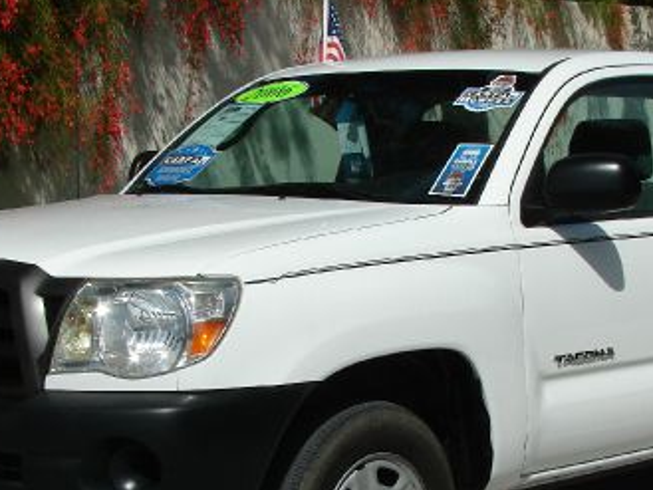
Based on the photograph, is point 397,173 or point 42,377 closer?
point 42,377

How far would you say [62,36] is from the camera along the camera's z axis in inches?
448

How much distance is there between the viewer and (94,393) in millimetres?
5172

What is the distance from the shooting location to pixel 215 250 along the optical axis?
5397 mm

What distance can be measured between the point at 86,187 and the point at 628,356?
20.9 ft

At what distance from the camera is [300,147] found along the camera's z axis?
6.84m

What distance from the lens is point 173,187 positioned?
6.99 m

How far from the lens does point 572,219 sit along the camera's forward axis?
638cm

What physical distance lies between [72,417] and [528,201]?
74.6 inches

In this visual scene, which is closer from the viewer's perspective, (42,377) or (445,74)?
(42,377)

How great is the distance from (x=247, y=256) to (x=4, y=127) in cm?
603

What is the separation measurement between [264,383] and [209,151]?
2.03m

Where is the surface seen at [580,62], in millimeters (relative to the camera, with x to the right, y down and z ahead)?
(938, -674, 6824)

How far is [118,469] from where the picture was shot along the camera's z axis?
5.19 meters

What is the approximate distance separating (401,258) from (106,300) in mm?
986

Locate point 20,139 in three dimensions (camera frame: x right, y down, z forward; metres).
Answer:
(-1.89, -0.65, 11.51)

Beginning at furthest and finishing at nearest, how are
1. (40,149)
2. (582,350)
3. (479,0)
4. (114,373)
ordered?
(479,0) > (40,149) > (582,350) > (114,373)

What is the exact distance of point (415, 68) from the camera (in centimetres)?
698

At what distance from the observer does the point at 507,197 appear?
20.2ft

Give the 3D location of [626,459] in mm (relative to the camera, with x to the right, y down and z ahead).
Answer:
(1077, 769, 6573)

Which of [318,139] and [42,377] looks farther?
[318,139]

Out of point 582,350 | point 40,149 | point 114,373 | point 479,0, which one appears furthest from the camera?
point 479,0

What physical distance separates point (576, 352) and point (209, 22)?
7.18 meters
